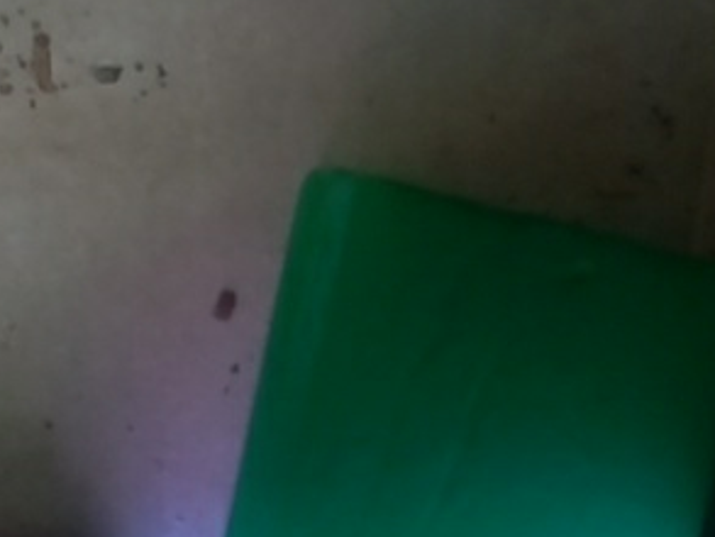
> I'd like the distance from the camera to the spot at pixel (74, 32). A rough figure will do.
Approximately 3 in.
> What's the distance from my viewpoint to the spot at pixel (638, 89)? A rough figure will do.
Approximately 3 in.
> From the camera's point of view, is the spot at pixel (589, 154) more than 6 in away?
No.
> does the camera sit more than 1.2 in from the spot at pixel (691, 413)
Yes.
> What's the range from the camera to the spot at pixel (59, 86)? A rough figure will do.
Approximately 3 in.
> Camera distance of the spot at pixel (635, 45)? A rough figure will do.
Approximately 3 in.
